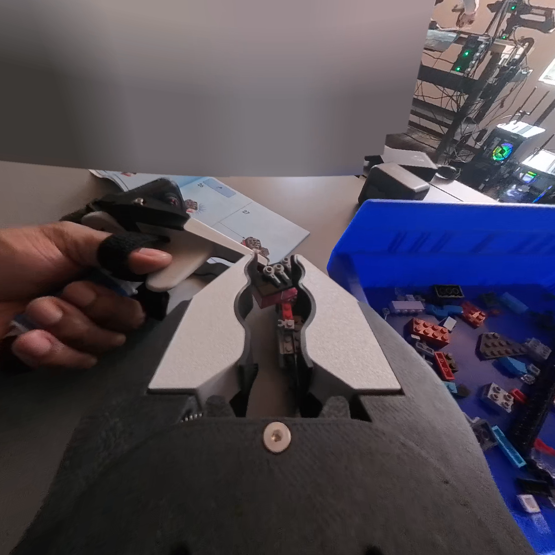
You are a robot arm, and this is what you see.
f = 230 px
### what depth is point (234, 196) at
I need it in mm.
~345 mm

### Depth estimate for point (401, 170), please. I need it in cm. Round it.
~32 cm

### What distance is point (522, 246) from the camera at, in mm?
~238 mm

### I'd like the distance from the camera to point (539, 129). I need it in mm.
~1998 mm

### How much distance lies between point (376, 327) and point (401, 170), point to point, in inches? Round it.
~13 in

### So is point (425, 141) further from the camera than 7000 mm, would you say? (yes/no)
No

